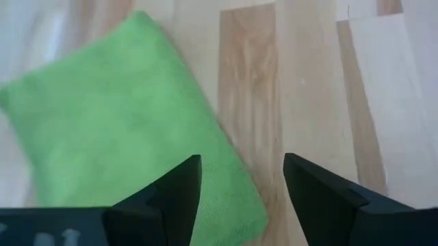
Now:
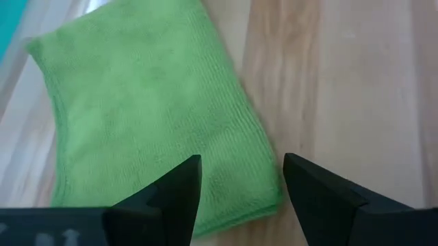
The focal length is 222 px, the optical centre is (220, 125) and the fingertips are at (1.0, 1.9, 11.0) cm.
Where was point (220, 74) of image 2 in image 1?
[202, 119]
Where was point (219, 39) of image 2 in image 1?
[195, 86]
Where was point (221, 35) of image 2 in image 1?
[197, 82]
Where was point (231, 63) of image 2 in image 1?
[210, 109]
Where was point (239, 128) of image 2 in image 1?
[224, 167]
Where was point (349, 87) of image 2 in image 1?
[304, 126]
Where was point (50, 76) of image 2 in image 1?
[21, 124]
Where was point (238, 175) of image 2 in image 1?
[228, 208]
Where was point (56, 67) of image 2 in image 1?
[27, 115]
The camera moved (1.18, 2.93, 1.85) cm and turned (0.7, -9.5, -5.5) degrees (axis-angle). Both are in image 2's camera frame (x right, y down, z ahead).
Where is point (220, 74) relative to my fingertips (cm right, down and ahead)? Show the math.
Same point in image 1: (202, 119)
Lens distortion: small
Corrected for the turn = (202, 119) rotated by (-0.7, 9.5, 5.5) degrees = (239, 122)
Disparity in y = 122 − 74 = 48 px
Pixels from centre = 122 − 125 = -3 px
Depth = (focal length × move down − pixels from centre × move ahead) ÷ disparity = (222 × 2.93 − (-3) × 1.85) ÷ 48 = (650.46 − (-5.55)) ÷ 48 = 656.01 ÷ 48 = 13.7 cm
Right of the camera = (x − centre x) × depth ÷ focal length = (220 − 220) × 13.7 ÷ 222 = 0.0 cm
Down from the camera = (y − centre y) × depth ÷ focal length = (74 − 125) × 13.7 ÷ 222 = -3.1 cm
From the fingertips = (right, down, depth) − fingertips = (0.0, -3.1, 13.7) − (1.0, 1.9, 11.0) = (-1.0, -5.0, 2.7) cm
Is that point where the fingertips would close? no
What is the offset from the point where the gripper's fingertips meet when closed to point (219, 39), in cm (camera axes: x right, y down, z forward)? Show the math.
Same point in image 1: (195, 86)
Lens distortion: small
Corrected for the turn = (195, 86) rotated by (-0.7, 9.5, 5.5) degrees = (236, 88)
Disparity in y = 88 − 39 = 49 px
Pixels from centre = 88 − 125 = -37 px
Depth = (focal length × move down − pixels from centre × move ahead) ÷ disparity = (222 × 2.93 − (-37) × 1.85) ÷ 49 = (650.46 − (-68.45)) ÷ 49 = 718.91 ÷ 49 = 14.7 cm
Right of the camera = (x − centre x) × depth ÷ focal length = (219 − 220) × 14.7 ÷ 222 = -0.1 cm
Down from the camera = (y − centre y) × depth ÷ focal length = (39 − 125) × 14.7 ÷ 222 = -5.7 cm
From the fingertips = (right, down, depth) − fingertips = (-0.1, -5.7, 14.7) − (1.0, 1.9, 11.0) = (-1.1, -7.6, 3.7) cm
Is that point where the fingertips would close? no
